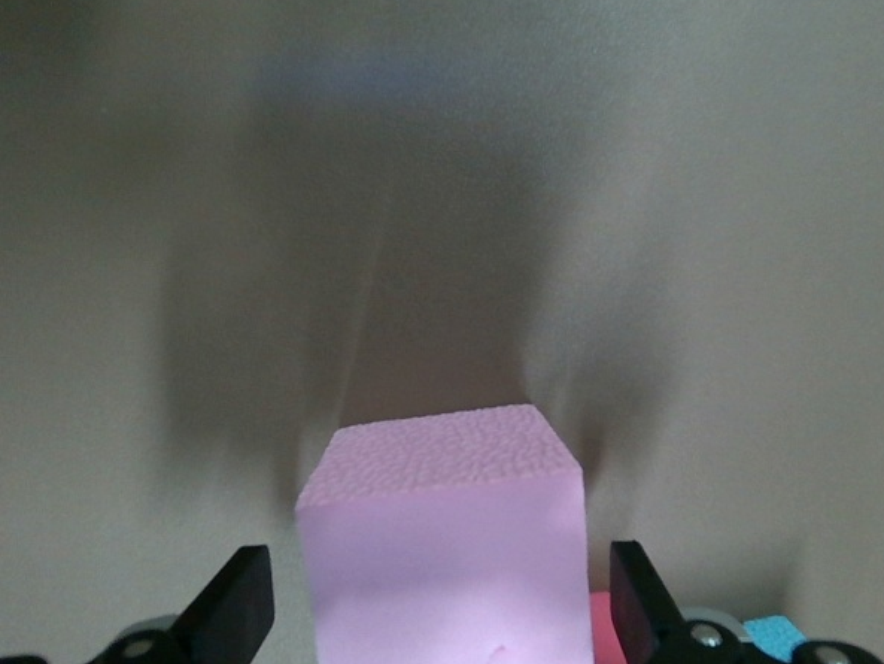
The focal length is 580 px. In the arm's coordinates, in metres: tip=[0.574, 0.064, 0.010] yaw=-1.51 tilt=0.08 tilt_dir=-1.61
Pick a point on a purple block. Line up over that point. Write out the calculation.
Purple block: at (442, 524)
Spot straight below the gripper: (442, 554)
Gap right in the picture ~ 0.000 m
Gap up in the picture ~ 0.028 m
Picture right, in the arm's axes = (cos(yaw), sin(yaw)) = (cos(-1.51), sin(-1.51)) = (0.061, -0.998)
Picture up, in the arm's axes = (-sin(yaw), cos(yaw)) = (0.998, 0.061)
Move = gap right * picture right + gap up * picture up = 0.000 * (0.061, -0.998) + 0.028 * (0.998, 0.061) = (0.028, 0.002) m
Goal = tip + move = (0.574, 0.064) + (0.028, 0.002) = (0.602, 0.066) m
Length of the move = sqrt(0.028**2 + 0.002**2) = 0.028 m
Already lined up (within 0.02 m)? 0.028 >= 0.02, so no
